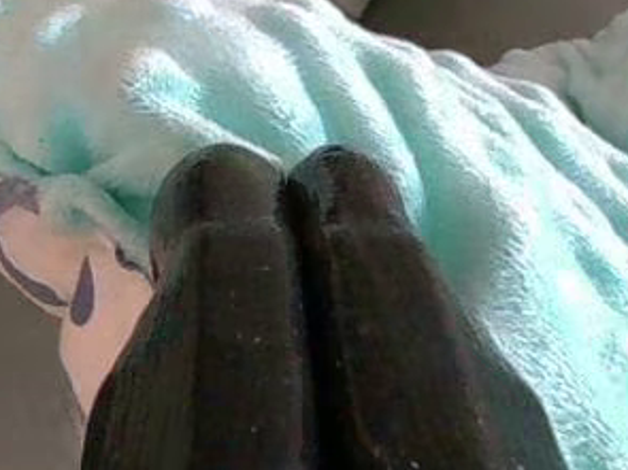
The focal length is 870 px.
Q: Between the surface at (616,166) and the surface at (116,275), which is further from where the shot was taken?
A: The surface at (616,166).
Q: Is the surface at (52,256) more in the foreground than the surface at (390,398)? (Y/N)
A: N.
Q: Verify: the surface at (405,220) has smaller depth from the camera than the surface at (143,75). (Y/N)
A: Y.
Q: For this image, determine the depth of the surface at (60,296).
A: About 136 millimeters.
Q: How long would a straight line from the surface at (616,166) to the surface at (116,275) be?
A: About 99 millimeters.
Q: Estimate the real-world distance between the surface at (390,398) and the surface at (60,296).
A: About 86 millimeters.
